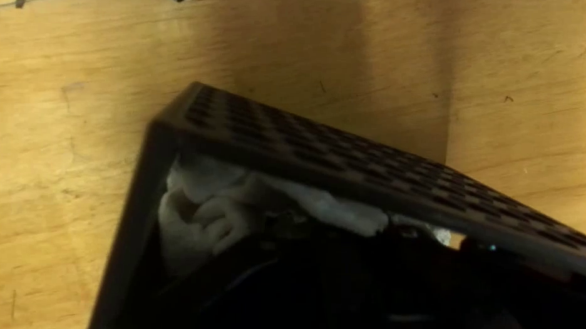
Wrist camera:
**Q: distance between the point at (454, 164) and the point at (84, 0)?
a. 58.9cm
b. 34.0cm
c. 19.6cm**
c

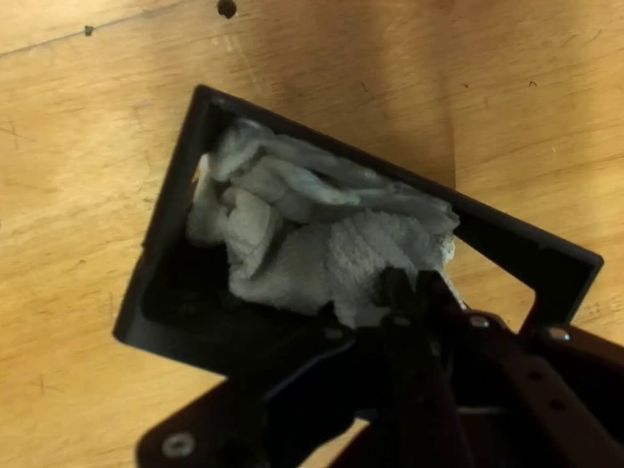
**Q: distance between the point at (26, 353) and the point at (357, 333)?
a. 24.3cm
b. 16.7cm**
a

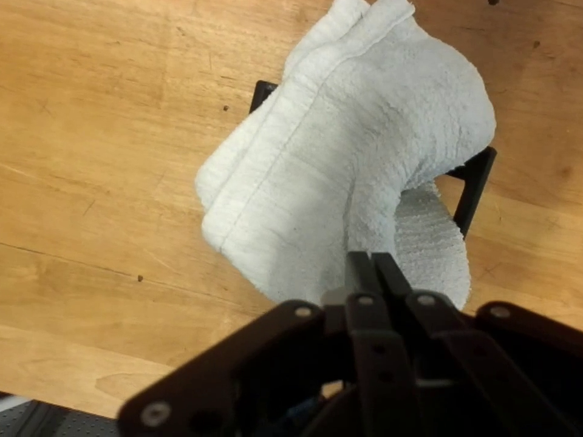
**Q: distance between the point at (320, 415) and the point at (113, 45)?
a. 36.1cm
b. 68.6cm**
a

